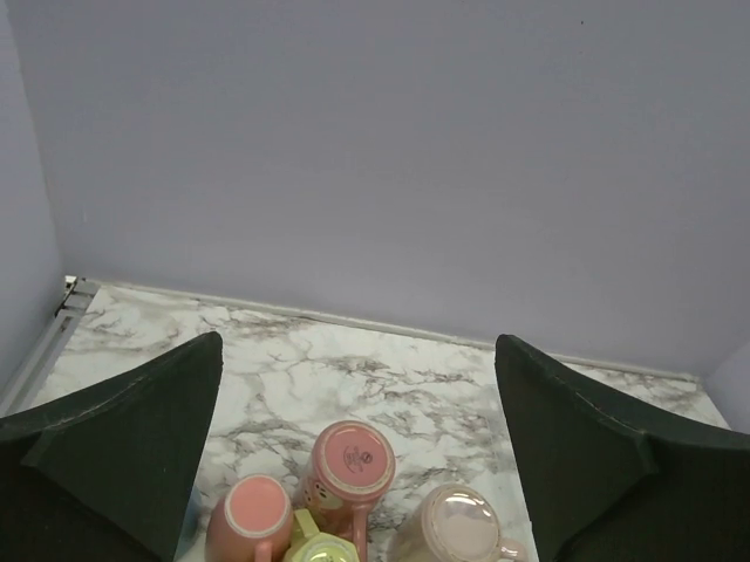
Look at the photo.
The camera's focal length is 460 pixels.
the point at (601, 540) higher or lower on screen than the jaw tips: lower
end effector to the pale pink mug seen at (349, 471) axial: 68mm
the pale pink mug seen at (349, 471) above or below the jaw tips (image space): below
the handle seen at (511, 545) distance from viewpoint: 458mm
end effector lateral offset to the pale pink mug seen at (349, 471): left by 22mm
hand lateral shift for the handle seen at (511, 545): right by 140mm
